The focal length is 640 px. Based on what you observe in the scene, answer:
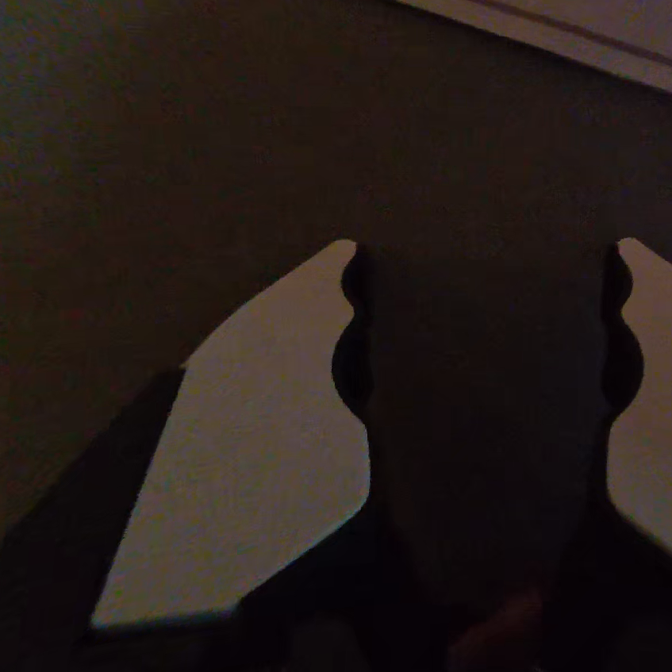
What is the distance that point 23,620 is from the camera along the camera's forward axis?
72 millimetres

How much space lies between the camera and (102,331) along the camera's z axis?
158 millimetres

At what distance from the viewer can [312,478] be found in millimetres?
79

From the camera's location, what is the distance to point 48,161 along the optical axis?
16.5 cm

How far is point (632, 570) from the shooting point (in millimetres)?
66

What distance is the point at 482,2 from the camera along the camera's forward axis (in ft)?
0.473

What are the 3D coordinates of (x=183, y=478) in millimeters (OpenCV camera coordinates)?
(-16, 16, 83)

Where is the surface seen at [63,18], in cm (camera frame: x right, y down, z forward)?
(-6.0, -7.6, 16.9)

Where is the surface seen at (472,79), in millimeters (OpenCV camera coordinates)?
(34, -61, 144)

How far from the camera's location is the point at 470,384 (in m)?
0.137

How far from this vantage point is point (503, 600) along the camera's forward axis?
0.131m

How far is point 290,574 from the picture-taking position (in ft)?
0.228
